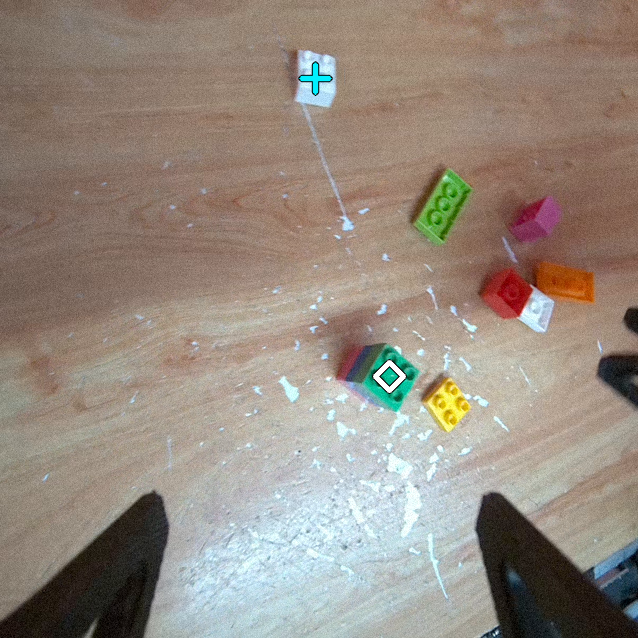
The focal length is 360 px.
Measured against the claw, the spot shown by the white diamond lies right.
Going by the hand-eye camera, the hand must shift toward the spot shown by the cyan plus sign up.
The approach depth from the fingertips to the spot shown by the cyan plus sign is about 28.6cm.
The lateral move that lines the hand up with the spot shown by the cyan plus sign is 0.4cm to the left.
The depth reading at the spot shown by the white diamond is 24.2cm.
